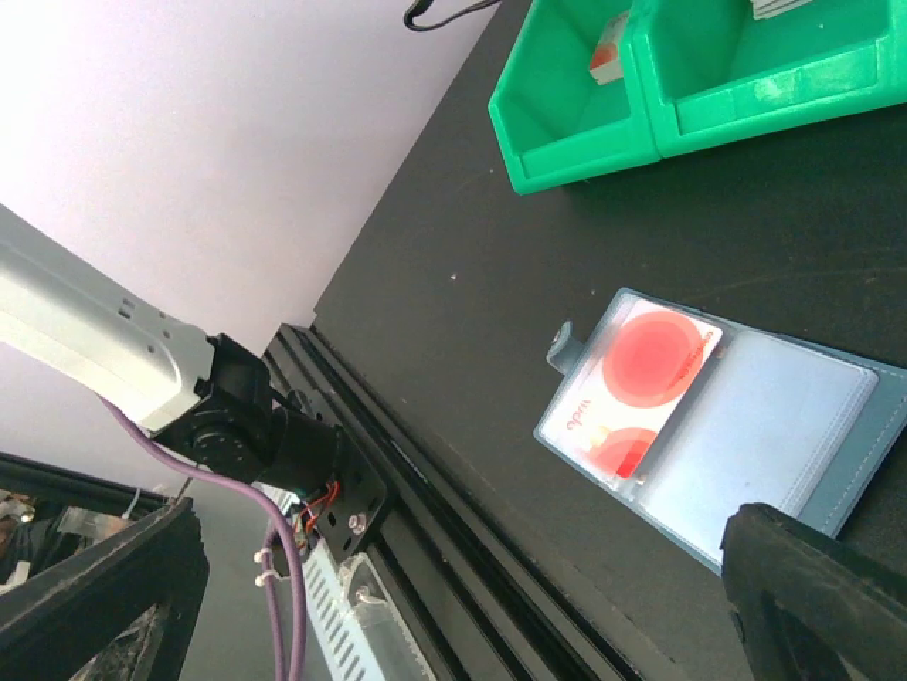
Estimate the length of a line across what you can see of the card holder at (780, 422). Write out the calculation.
True size: about 14.8 cm
Edge pixels: (555, 396), (863, 486)
Apparent size = sqrt((863 - 555)^2 + (486 - 396)^2) = 321 px
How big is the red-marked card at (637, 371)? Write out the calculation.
True size: about 9.3 cm
Edge pixels: (578, 463), (676, 312)
Apparent size = sqrt((676 - 578)^2 + (463 - 312)^2) = 180 px
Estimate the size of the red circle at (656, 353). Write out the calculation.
True size: about 5.3 cm
Edge pixels: (626, 404), (680, 314)
Apparent size = sqrt((680 - 626)^2 + (404 - 314)^2) = 105 px
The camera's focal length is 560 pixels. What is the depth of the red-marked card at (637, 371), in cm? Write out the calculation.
Depth = focal length * true size / apparent size = 560 * 9.3 / 180 = 28.9 cm
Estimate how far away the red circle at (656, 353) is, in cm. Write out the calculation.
Depth = focal length * true size / apparent size = 560 * 5.3 / 105 = 28.3 cm
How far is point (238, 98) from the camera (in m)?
0.637
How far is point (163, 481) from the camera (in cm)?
73.7
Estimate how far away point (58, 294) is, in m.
0.305
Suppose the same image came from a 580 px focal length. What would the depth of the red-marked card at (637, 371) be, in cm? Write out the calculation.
Depth = focal length * true size / apparent size = 580 * 9.3 / 180 = 30.0 cm
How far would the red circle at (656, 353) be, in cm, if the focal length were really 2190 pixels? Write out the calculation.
Depth = focal length * true size / apparent size = 2190 * 5.3 / 105 = 110.5 cm
